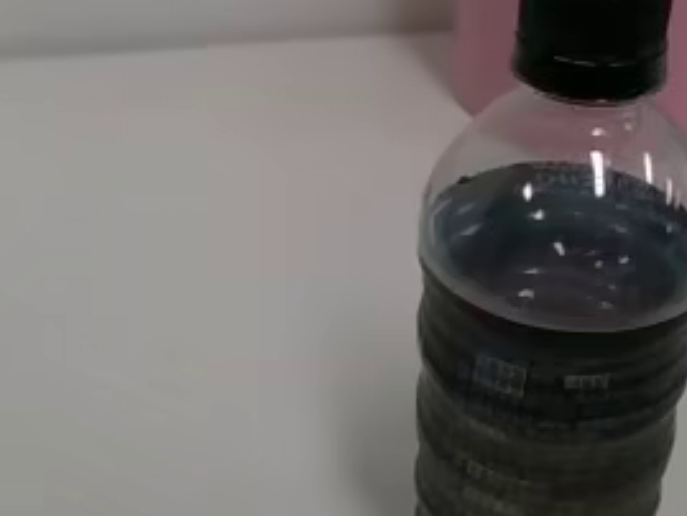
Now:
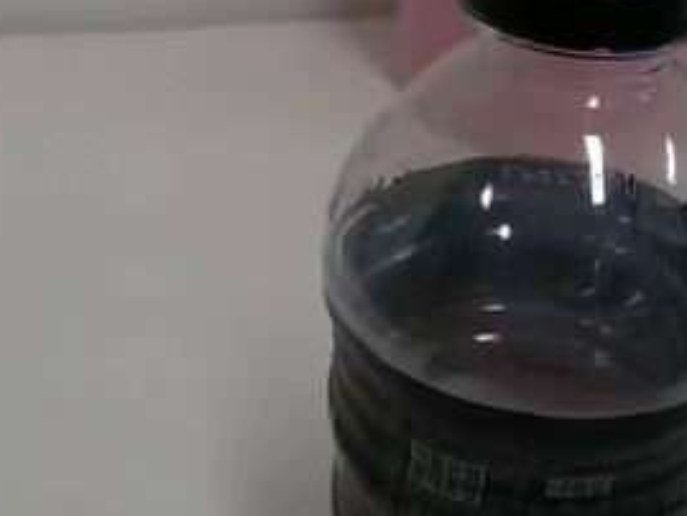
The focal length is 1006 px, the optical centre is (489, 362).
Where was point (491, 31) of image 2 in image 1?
[530, 88]
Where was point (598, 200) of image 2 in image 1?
[600, 193]
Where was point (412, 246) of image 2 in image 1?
[479, 223]
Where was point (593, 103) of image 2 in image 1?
[596, 132]
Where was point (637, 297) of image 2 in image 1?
[626, 258]
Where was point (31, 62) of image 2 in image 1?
[143, 74]
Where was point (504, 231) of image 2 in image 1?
[539, 214]
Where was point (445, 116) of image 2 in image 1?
[501, 139]
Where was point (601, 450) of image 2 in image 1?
[601, 357]
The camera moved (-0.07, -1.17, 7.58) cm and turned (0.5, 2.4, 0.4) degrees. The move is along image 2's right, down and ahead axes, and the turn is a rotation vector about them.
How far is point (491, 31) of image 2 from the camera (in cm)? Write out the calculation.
Match in image 1: (530, 88)
Lens distortion: small
Without the rotation = (530, 88) rotated by (-0.5, -2.4, -0.4) degrees = (486, 97)
Shift in y = 97 - 31 = 66 px
Pixels from centre = 97 - 362 = -265 px
Depth = (focal length * move down - pixels from centre * move ahead) / shift = (1006 * (-1.17) - (-265) * 7.58) / 66 = (-1177.02 - (-2008.7)) / 66 = 831.68 / 66 = 12.6 cm
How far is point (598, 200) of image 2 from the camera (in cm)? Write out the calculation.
Match in image 1: (600, 193)
Lens distortion: small
Without the rotation = (600, 193) rotated by (-0.5, -2.4, -0.4) degrees = (556, 202)
Shift in x = 556 - 598 = -42 px
Pixels from centre = 556 - 489 = 67 px
Depth = (focal length * move right - pixels from centre * move ahead) / shift = (1006 * (-0.07) - 67 * 7.58) / (-42) = (-70.42 - 507.86) / (-42) = -578.28 / (-42) = 13.8 cm
